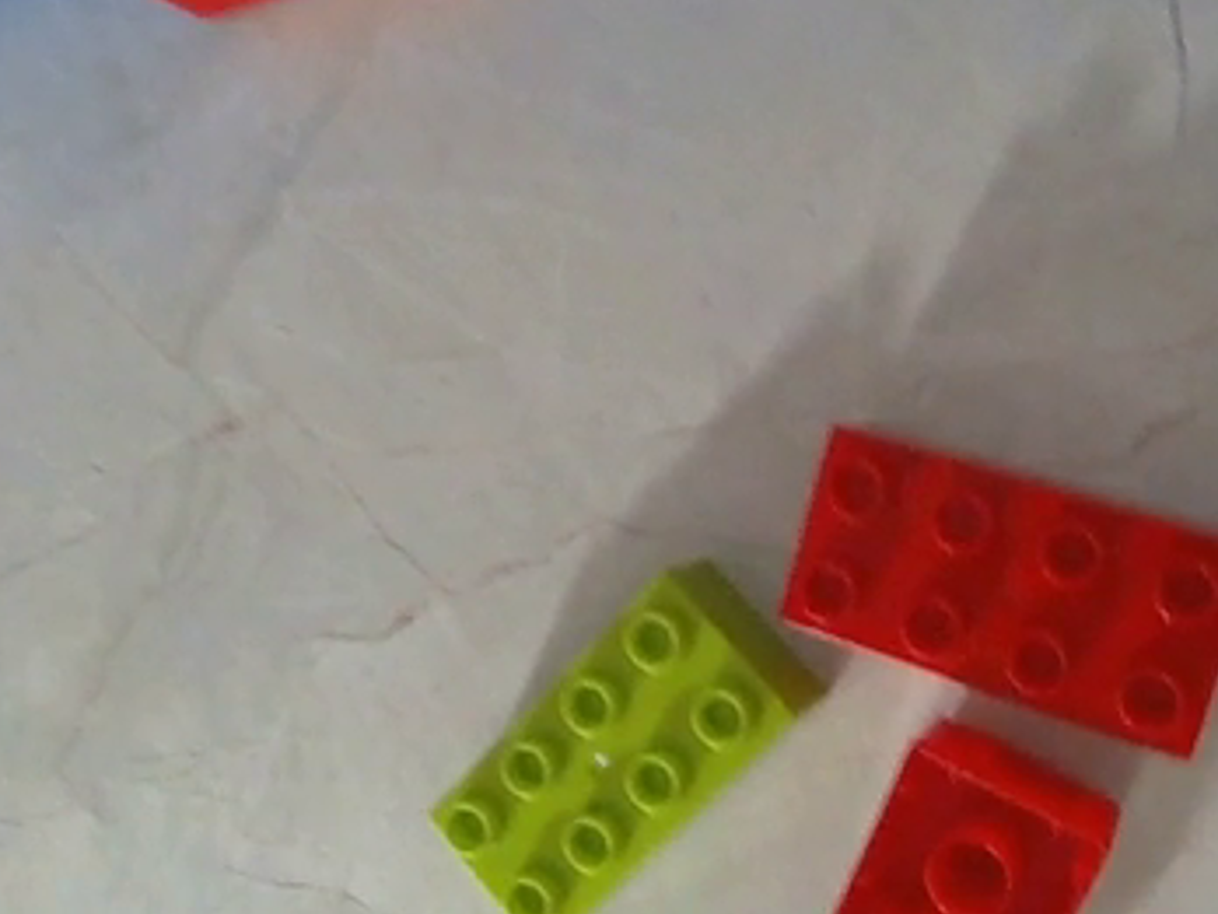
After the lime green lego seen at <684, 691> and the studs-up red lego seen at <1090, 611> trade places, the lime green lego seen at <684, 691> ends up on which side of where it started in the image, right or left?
right
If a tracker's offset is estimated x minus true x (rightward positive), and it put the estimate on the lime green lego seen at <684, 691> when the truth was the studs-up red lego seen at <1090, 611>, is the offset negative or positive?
negative
